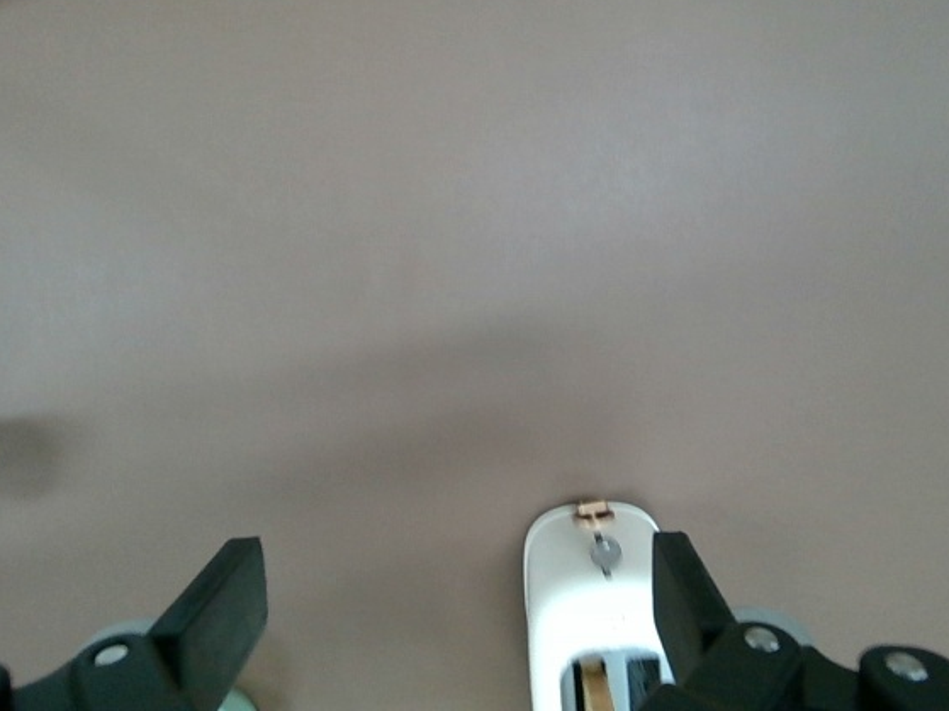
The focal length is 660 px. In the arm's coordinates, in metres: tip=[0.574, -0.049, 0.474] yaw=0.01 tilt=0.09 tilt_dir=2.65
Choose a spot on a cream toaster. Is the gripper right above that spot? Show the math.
Cream toaster: at (593, 610)
Going straight down, the gripper lands at: (526, 330)
Error right in the picture: about 0.053 m
Error up in the picture: about -0.196 m
Picture right, in the arm's axes = (cos(yaw), sin(yaw)) = (cos(0.01), sin(0.01)) = (1.000, 0.010)
Picture up, in the arm's axes = (-sin(yaw), cos(yaw)) = (-0.010, 1.000)
Move = error right * picture right + error up * picture up = 0.053 * (1.000, 0.010) + (-0.196) * (-0.010, 1.000) = (0.055, -0.195) m
New position = tip + move = (0.574, -0.049) + (0.055, -0.195) = (0.629, -0.244) m
Distance to move = sqrt(0.055^2 + (-0.195)^2) = 0.203 m
Lined up (within 0.02 m)? 0.203 >= 0.02, so no
